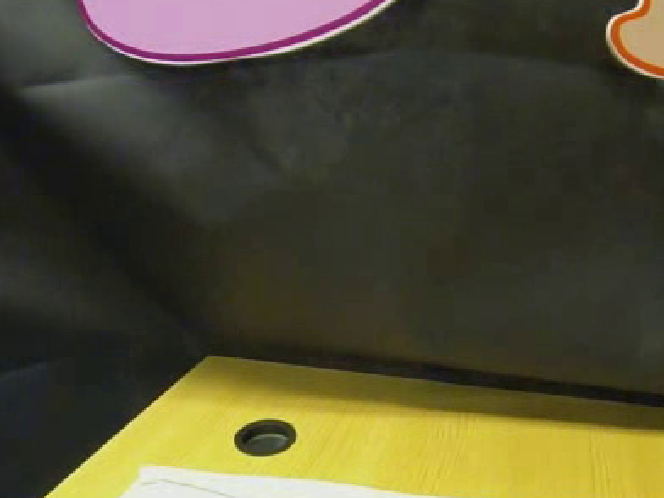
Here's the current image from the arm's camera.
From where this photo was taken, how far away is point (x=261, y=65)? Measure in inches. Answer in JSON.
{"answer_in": 14.0}
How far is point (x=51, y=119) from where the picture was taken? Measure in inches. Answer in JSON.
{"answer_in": 16.7}
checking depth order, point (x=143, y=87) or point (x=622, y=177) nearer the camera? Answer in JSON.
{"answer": "point (x=622, y=177)"}
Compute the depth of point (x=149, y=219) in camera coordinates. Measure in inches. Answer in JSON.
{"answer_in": 17.8}
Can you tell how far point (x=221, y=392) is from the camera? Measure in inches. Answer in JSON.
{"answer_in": 20.0}
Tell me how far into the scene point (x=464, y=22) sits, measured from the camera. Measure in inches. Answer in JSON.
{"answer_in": 11.9}
